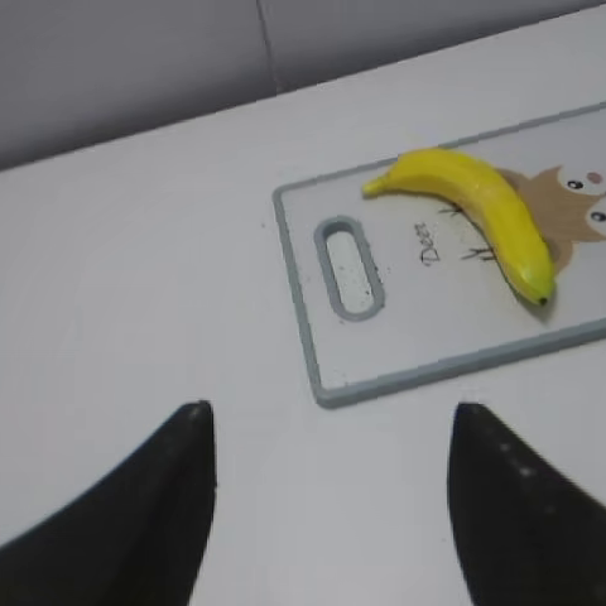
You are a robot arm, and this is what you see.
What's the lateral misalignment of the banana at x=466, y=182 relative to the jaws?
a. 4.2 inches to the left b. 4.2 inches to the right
b

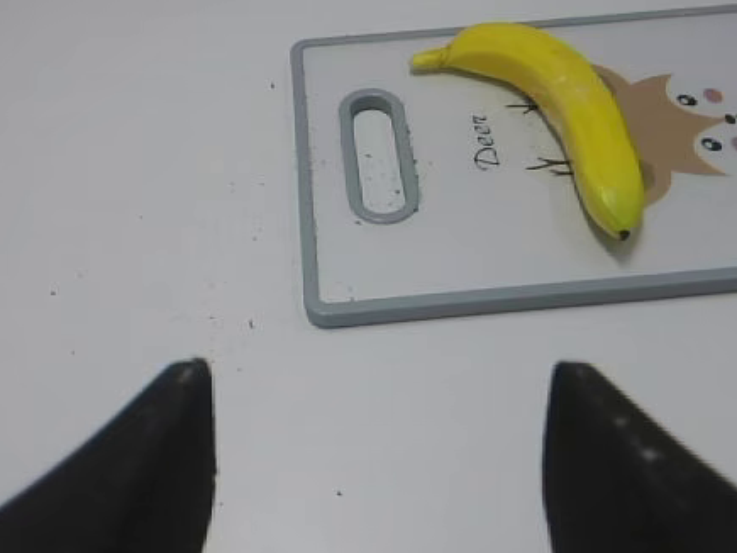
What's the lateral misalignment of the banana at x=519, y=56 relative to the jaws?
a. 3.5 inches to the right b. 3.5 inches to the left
a

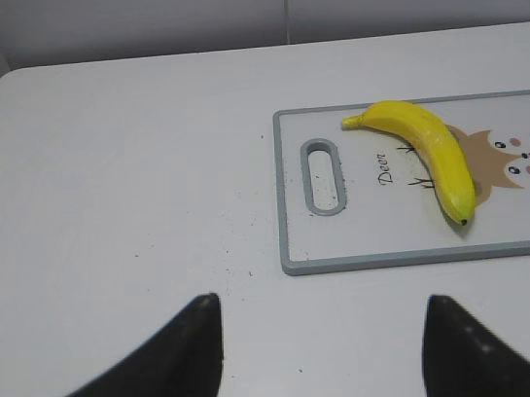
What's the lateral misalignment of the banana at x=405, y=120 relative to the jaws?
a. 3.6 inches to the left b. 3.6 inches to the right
b

